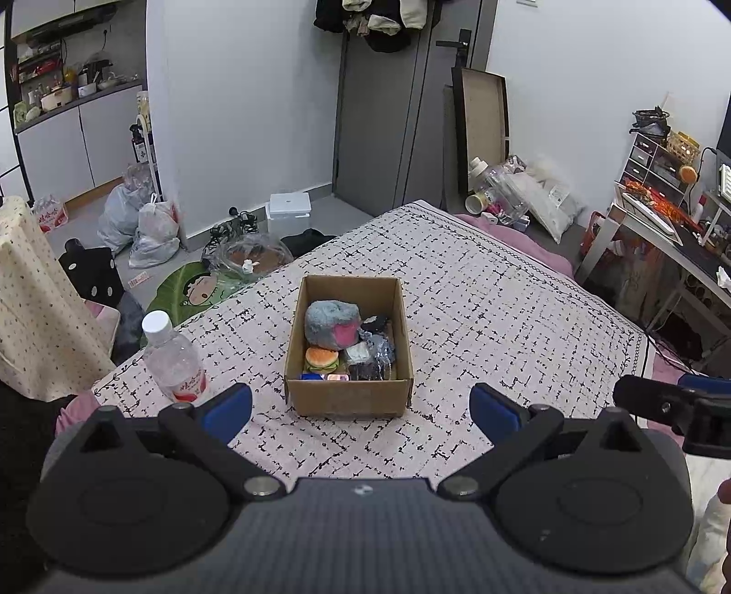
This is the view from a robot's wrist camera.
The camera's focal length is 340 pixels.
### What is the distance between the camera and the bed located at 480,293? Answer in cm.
67.0

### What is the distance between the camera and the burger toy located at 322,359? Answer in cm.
48.8

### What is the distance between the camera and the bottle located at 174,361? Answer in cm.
31.5

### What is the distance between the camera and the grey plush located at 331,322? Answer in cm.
47.7

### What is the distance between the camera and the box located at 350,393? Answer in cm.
40.6

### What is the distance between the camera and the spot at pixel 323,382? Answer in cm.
39.2

